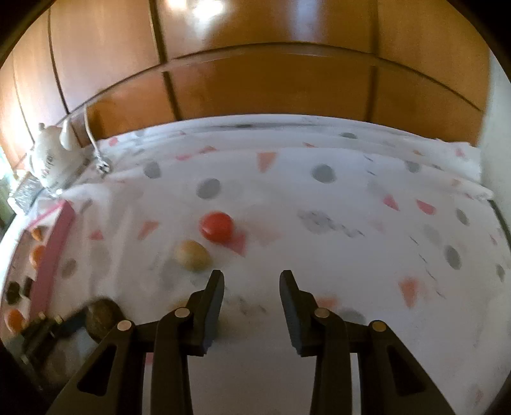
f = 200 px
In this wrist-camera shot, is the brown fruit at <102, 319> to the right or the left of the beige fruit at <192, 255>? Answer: left
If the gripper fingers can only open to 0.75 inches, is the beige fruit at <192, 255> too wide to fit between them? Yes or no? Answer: yes
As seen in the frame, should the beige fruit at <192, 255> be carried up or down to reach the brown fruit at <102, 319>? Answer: down
